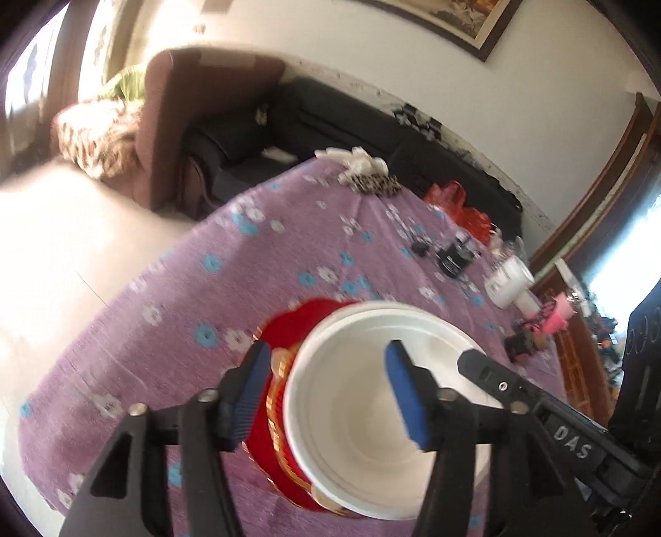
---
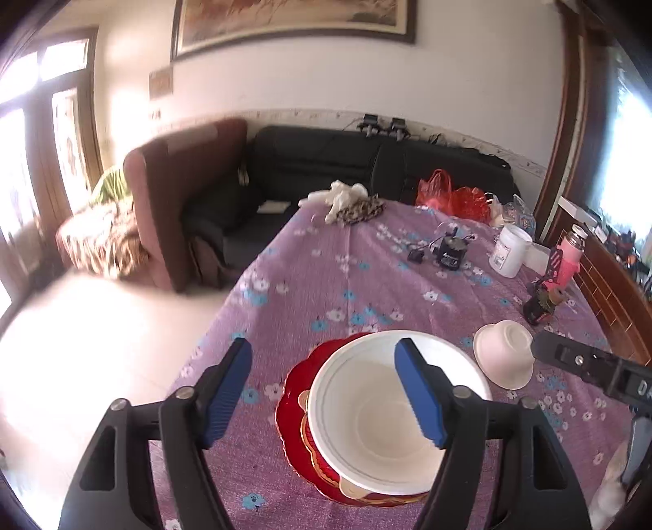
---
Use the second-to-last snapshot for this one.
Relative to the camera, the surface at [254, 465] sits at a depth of 15.8 centimeters.
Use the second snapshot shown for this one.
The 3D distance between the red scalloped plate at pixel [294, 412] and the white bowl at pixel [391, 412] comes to 9.6 centimeters.
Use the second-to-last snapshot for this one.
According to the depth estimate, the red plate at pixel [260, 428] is 14.7 centimeters from the camera.
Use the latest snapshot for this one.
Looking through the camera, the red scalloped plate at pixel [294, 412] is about 21.8 centimeters away.
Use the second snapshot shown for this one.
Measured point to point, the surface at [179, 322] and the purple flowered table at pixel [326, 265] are 116.4 centimeters apart.
